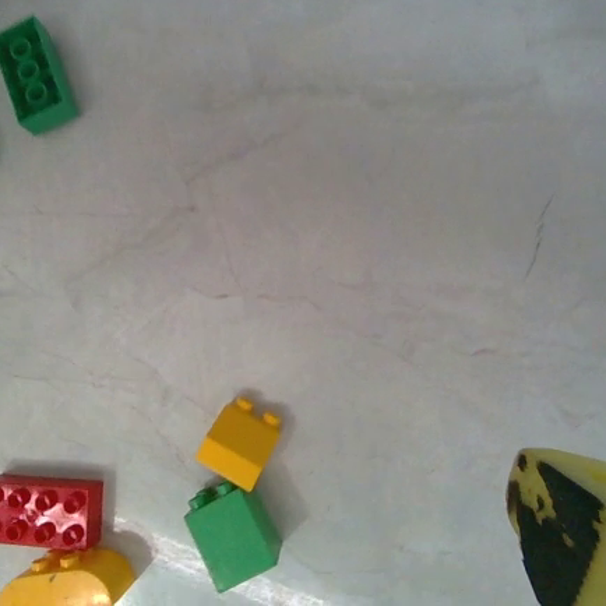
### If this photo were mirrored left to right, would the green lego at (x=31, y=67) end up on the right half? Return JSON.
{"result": "yes"}

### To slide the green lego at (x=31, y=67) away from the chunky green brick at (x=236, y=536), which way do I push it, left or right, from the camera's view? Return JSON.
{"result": "left"}

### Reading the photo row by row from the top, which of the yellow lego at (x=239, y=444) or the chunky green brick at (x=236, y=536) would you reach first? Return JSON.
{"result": "the yellow lego"}

